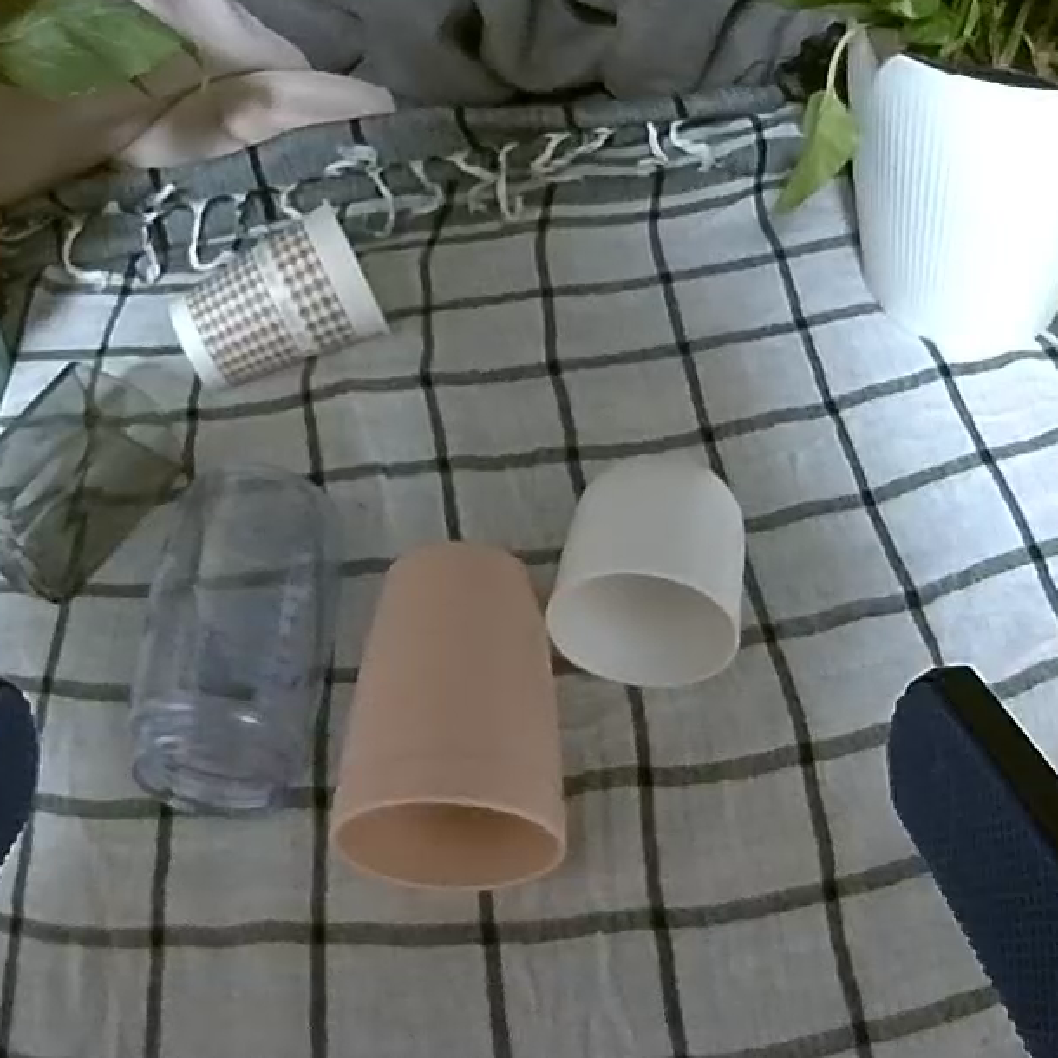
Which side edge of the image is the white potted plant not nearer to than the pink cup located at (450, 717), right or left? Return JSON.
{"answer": "left"}
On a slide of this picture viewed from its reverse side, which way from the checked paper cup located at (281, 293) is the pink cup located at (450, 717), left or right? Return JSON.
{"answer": "left"}
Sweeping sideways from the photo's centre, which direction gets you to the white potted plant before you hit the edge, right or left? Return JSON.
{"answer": "right"}
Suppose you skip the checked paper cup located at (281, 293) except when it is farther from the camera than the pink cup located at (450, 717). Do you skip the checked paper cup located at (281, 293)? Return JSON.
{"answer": "no"}
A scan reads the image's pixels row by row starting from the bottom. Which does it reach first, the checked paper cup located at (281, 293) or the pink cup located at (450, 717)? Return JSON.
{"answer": "the pink cup"}
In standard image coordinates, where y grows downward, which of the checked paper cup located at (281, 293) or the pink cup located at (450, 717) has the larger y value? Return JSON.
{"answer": "the pink cup"}
